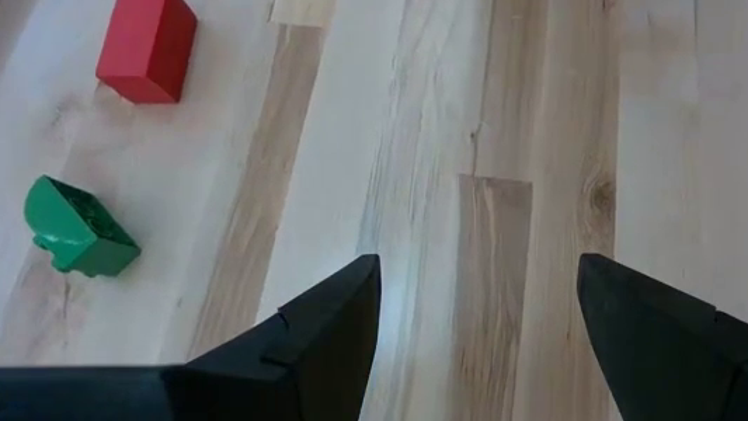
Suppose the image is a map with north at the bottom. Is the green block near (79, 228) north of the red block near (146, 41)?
yes
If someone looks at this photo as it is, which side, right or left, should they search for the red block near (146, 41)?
left
